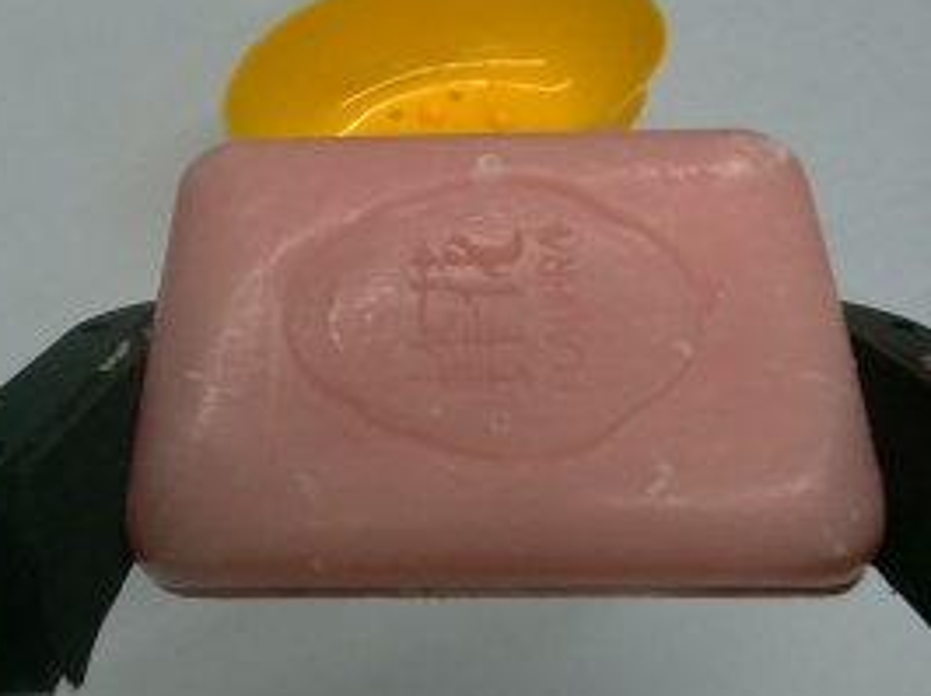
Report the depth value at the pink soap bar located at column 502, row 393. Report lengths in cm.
7.2 centimetres
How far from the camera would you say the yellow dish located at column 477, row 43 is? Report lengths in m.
0.242 metres
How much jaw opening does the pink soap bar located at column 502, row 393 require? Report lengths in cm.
4.6 centimetres
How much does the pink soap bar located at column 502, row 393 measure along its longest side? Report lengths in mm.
70 millimetres
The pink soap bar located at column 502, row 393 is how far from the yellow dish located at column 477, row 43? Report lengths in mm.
193 millimetres
